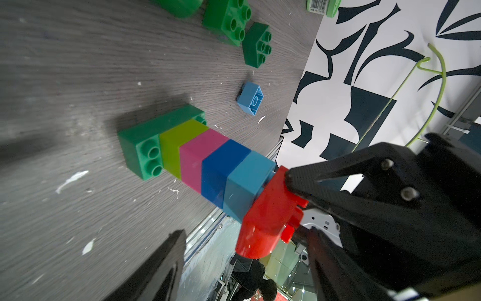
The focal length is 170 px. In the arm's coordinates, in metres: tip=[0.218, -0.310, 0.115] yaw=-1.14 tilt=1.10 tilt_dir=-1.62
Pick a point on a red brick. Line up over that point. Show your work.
Red brick: at (268, 216)
Where the gripper would land: (245, 240)
Gap right in the picture ≈ 0.012 m
Gap up in the picture ≈ 0.016 m
Picture right, in the arm's axes = (cos(yaw), sin(yaw)) = (cos(-1.14), sin(-1.14)) = (0.418, -0.909)
Picture up, in the arm's axes = (-sin(yaw), cos(yaw)) = (0.909, 0.418)
Move = gap right * picture right + gap up * picture up = 0.012 * (0.418, -0.909) + 0.016 * (0.909, 0.418) = (0.020, -0.004) m
Goal = tip + move = (0.218, -0.310) + (0.020, -0.004) = (0.238, -0.314) m
Length of the move = sqrt(0.020^2 + (-0.004)^2) = 0.02040 m
Already lined up (within 0.02 m)? 0.02040 >= 0.02, so no
